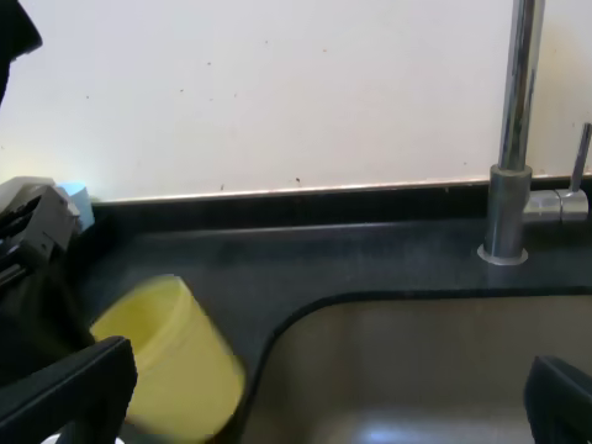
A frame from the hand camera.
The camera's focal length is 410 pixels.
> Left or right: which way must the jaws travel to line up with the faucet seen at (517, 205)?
right
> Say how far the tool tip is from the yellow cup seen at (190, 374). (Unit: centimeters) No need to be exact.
15 cm
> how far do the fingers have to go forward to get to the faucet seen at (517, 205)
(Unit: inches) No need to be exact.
11 in
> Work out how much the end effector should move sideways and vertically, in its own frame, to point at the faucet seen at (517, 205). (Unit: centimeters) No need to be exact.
right: 17 cm, down: 8 cm
